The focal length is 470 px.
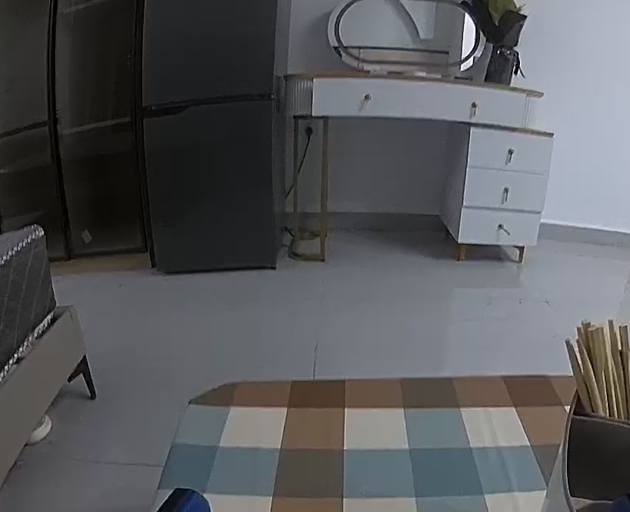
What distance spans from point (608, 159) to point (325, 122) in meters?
1.424

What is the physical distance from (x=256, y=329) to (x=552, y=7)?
1934 mm

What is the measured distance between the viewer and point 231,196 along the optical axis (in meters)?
1.705

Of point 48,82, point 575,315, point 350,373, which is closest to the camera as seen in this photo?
point 350,373

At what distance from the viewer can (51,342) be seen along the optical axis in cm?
90.2

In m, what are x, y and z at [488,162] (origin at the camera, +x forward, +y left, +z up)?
(1.675, -0.626, 0.372)

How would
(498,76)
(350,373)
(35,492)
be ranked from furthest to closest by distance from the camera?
(498,76) → (350,373) → (35,492)

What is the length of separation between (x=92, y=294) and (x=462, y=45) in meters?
1.820

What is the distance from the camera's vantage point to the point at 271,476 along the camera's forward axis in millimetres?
397

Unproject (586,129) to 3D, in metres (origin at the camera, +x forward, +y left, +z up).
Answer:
(2.028, -1.283, 0.696)

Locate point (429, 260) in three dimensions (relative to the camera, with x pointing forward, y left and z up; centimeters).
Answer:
(186.9, -45.5, -1.4)

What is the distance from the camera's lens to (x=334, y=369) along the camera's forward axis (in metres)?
1.166

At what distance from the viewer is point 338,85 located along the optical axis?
1586 millimetres

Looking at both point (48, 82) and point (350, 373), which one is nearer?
point (350, 373)

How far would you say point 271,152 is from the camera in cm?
164.4

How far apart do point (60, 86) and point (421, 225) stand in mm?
1750

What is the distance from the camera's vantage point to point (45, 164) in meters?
1.752

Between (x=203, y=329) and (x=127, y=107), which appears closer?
(x=203, y=329)

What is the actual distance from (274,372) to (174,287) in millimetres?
694

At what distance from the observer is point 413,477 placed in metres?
0.385

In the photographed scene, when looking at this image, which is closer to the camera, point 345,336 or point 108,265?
point 345,336

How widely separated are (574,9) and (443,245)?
1.360 meters

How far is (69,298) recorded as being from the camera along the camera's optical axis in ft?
5.487
